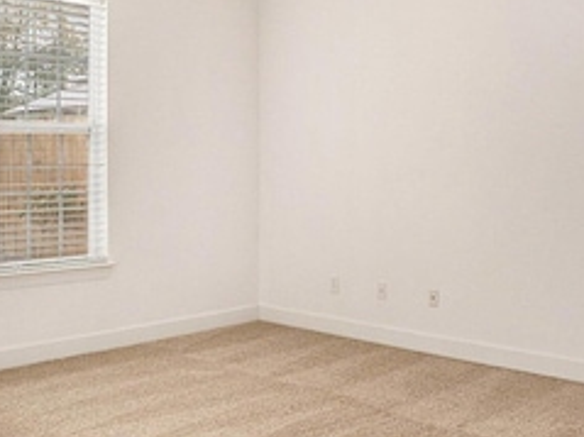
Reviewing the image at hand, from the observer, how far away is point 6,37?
15.9 ft

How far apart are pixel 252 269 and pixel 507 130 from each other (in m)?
2.39

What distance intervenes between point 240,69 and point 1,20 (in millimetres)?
1991

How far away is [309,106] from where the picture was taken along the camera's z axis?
6.05 meters

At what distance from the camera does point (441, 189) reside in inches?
209

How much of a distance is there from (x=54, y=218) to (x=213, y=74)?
1.68 m

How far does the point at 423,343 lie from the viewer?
214 inches

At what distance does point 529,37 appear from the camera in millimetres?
4834

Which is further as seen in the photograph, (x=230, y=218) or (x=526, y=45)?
(x=230, y=218)

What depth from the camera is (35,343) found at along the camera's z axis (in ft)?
16.5

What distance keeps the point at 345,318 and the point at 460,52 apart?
6.76ft

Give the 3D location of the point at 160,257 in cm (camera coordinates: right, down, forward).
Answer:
(-95, 27, 573)

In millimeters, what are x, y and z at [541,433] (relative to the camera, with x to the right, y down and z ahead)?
(1143, 983, 3851)

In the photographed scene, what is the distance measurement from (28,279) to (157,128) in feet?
4.61

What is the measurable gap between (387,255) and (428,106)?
1072mm

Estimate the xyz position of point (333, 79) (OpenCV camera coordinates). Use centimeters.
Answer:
(30, -103, 588)

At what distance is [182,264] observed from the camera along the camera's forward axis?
19.3ft

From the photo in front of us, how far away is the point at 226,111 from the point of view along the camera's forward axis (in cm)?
614

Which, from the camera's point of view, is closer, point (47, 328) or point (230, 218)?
point (47, 328)

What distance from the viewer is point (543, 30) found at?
4.76m

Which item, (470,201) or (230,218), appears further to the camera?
(230,218)
